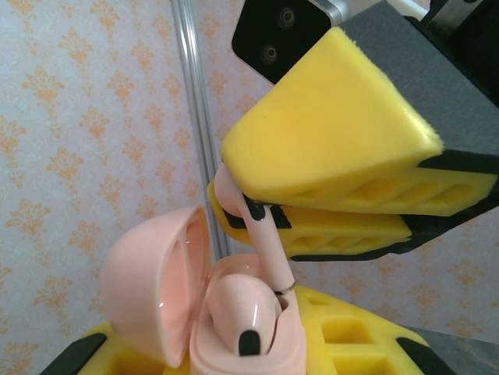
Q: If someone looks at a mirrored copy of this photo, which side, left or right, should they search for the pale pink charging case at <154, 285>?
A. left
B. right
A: B
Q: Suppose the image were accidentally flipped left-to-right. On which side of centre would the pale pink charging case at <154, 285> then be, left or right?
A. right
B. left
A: A
